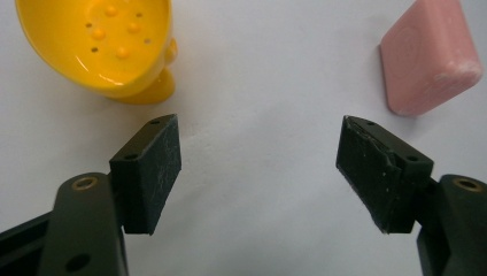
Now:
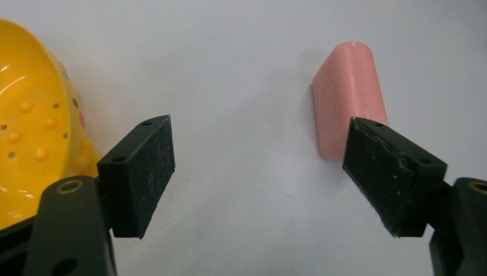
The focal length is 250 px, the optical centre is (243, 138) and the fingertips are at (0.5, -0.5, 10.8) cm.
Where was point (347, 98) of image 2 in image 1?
[434, 42]
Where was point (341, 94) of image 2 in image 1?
[427, 37]
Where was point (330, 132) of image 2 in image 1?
[405, 80]
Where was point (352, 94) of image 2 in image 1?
[440, 37]
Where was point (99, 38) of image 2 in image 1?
out of view
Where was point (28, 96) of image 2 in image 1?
[113, 2]
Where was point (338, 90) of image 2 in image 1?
[422, 34]
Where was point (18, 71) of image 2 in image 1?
out of view
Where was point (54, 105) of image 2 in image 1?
[137, 14]
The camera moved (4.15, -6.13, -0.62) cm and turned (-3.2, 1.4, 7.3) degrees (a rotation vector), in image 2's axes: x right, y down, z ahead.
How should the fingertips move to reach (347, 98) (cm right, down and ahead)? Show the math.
In image 1: (434, 42)
Lens distortion: small
Corrected for the turn = (434, 42) rotated by (3.2, -1.4, -7.3) degrees = (415, 4)
Shift in y = 4 - 98 = -94 px
Pixels from centre = 4 - 138 = -134 px
Depth = (focal length × move down - pixels from centre × move ahead) / shift = (250 × (-6.13) - (-134) × (-0.62)) / (-94) = (-1532.5 - 83.08) / (-94) = -1615.58 / (-94) = 17.2 cm
Right of the camera = (x - centre x) × depth / focal length = (347 - 243) × 17.2 / 250 = 7.2 cm
Down from the camera = (y - centre y) × depth / focal length = (98 - 138) × 17.2 / 250 = -2.8 cm
From the fingertips = (right, down, depth) - fingertips = (7.2, -2.8, 17.2) - (0.5, -0.5, 10.8) = (6.7, -2.3, 6.4) cm
Between the fingers? no
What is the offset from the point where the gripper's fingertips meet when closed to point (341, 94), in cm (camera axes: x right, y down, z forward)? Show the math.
In image 1: (427, 37)
Lens distortion: small
Corrected for the turn = (427, 37) rotated by (3.2, -1.4, -7.3) degrees = (407, 0)
Shift in y = 0 - 94 = -94 px
Pixels from centre = 0 - 138 = -138 px
Depth = (focal length × move down - pixels from centre × move ahead) / shift = (250 × (-6.13) - (-138) × (-0.62)) / (-94) = (-1532.5 - 85.56) / (-94) = -1618.06 / (-94) = 17.2 cm
Right of the camera = (x - centre x) × depth / focal length = (341 - 243) × 17.2 / 250 = 6.7 cm
Down from the camera = (y - centre y) × depth / focal length = (94 - 138) × 17.2 / 250 = -3.0 cm
From the fingertips = (right, down, depth) - fingertips = (6.7, -3.0, 17.2) - (0.5, -0.5, 10.8) = (6.2, -2.5, 6.4) cm
Between the fingers? no
